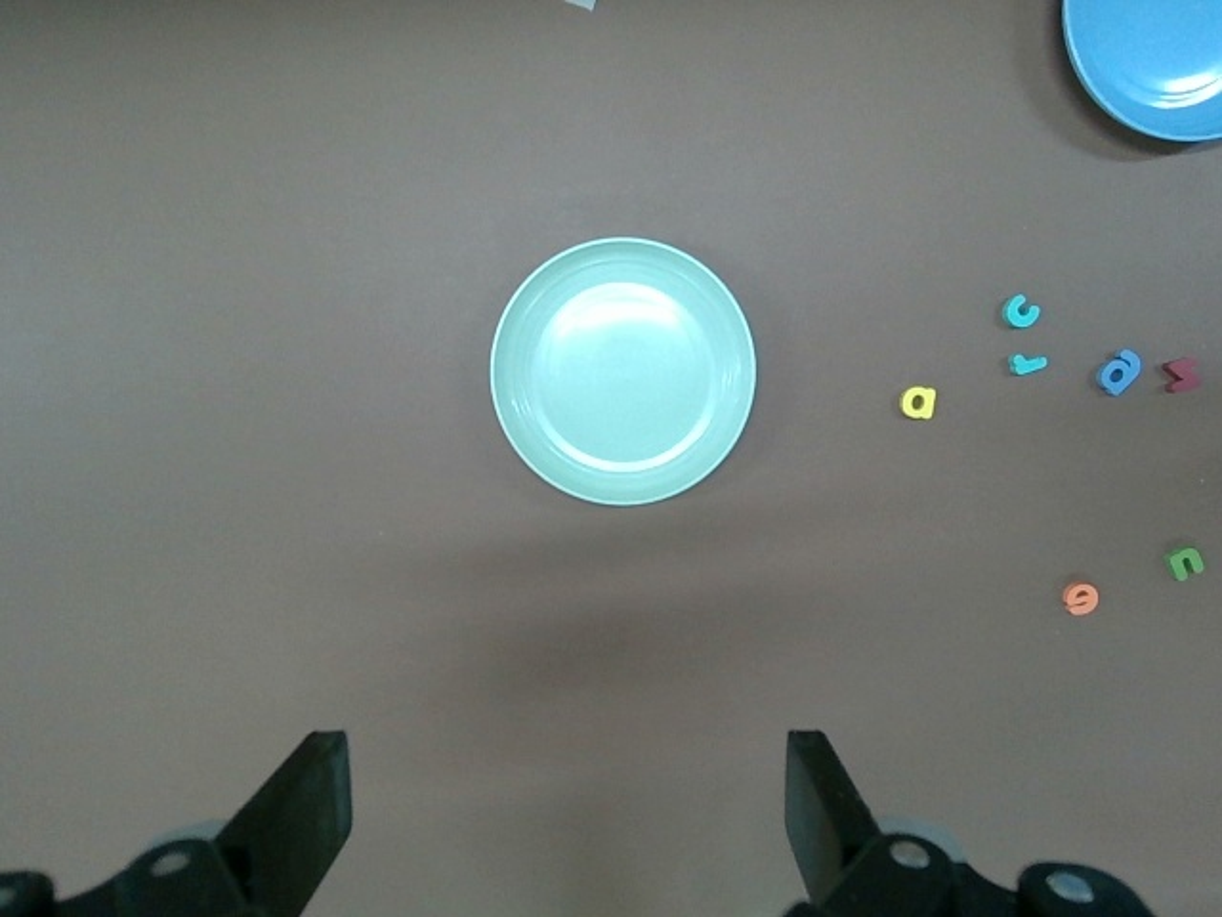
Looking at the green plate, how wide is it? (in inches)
roughly 7.8 in
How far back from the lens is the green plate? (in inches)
roughly 22.3 in
